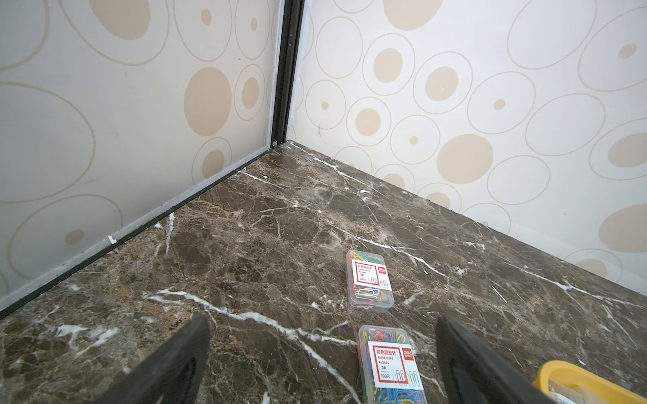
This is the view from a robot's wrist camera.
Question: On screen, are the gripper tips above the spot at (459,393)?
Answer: Yes.

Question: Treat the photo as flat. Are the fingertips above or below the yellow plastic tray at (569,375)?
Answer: Above.

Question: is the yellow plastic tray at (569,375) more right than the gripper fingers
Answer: Yes.

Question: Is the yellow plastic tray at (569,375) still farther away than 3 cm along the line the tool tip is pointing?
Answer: Yes.

